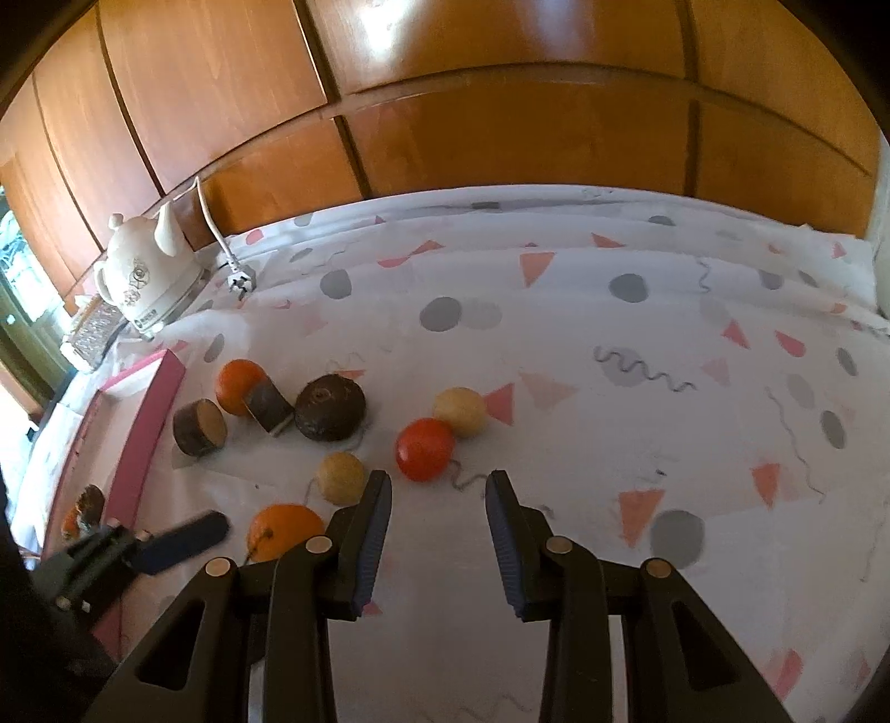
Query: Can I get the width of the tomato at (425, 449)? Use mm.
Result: The span of the tomato at (425, 449) from edge to edge is 27 mm.
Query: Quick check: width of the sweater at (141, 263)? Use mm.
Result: I can't see the sweater here.
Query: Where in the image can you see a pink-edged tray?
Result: (148, 428)
